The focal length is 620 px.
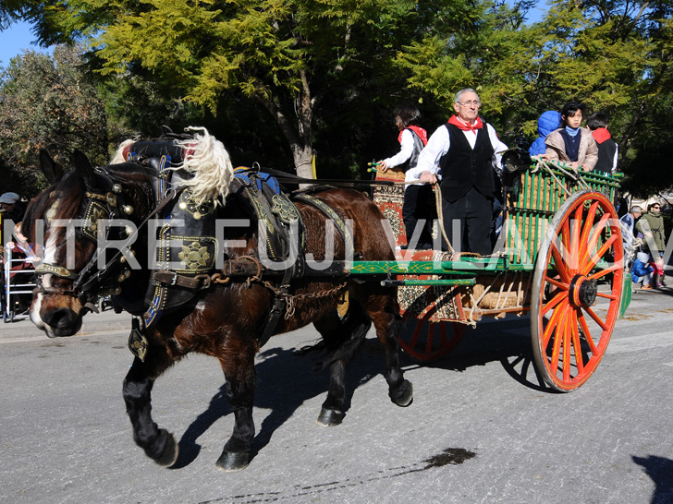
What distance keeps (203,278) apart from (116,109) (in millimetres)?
15063

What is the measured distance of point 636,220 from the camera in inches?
585

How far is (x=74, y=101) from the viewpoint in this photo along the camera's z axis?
21.8m

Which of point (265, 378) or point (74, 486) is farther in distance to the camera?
point (265, 378)

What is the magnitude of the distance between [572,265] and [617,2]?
11323mm

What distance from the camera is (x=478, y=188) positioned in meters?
4.93

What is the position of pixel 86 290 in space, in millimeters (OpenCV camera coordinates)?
(-1242, 190, 3051)

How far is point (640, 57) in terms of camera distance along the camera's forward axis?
12.5 meters

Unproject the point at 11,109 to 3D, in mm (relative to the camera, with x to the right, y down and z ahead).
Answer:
(-12167, -5348, 22832)

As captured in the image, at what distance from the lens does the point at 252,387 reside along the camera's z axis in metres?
3.76

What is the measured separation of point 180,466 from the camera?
3824mm

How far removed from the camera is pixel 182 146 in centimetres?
354

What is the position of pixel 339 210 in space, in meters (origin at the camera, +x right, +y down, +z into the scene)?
(0.02, -0.32, 4.71)

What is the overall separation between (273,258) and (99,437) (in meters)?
1.85

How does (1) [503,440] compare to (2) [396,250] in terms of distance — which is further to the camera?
(2) [396,250]

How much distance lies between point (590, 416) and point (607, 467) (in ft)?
3.18

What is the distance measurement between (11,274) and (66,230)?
24.4 feet

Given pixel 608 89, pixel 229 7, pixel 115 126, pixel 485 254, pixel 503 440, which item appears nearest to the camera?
pixel 503 440

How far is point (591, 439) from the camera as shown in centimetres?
427

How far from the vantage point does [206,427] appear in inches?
176

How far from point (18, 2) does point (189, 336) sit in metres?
9.45

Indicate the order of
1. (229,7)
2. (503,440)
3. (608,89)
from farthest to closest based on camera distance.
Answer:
(608,89) > (229,7) > (503,440)

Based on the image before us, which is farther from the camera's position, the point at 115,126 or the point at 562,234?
the point at 115,126
